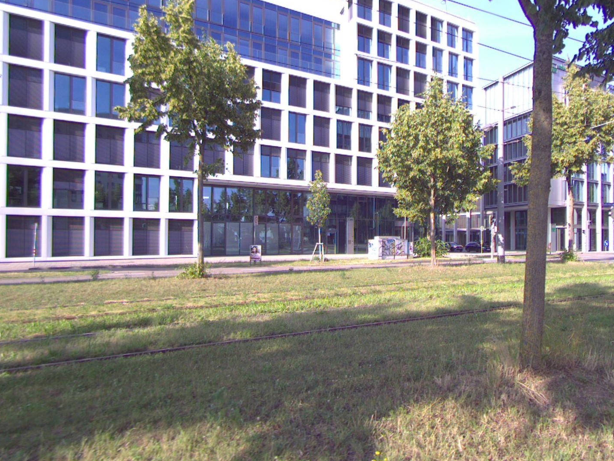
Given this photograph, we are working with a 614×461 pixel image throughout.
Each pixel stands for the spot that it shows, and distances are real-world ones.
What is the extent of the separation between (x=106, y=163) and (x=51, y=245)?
275 inches

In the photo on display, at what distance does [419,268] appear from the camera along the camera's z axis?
1646 cm

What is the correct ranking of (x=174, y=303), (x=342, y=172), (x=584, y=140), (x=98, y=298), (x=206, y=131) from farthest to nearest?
(x=342, y=172)
(x=584, y=140)
(x=206, y=131)
(x=98, y=298)
(x=174, y=303)

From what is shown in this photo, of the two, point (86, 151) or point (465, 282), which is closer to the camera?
point (465, 282)

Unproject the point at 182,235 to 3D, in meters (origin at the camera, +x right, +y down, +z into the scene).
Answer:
(-10.49, 0.45, 36.37)

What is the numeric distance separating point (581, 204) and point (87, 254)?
67.4 meters

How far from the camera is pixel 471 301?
869cm

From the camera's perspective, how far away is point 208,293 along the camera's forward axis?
10179 millimetres

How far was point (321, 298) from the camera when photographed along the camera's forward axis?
901 cm

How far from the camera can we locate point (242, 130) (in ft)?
46.8

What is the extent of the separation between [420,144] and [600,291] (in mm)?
8500

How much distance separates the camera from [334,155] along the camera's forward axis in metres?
43.6

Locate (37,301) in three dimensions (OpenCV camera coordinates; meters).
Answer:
(-5.67, 1.44, 9.20)

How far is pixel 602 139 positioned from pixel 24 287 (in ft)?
82.7

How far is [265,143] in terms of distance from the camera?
40.0 metres

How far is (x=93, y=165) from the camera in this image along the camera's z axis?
33.0 metres

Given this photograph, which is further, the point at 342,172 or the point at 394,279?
the point at 342,172

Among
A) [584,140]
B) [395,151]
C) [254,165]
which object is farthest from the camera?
[254,165]

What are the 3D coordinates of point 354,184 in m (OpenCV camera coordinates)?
(4.98, -4.58, 44.26)

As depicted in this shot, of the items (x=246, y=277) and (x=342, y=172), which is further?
(x=342, y=172)

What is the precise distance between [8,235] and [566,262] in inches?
1387

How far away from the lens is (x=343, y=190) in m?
46.4

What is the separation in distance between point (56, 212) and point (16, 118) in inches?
268
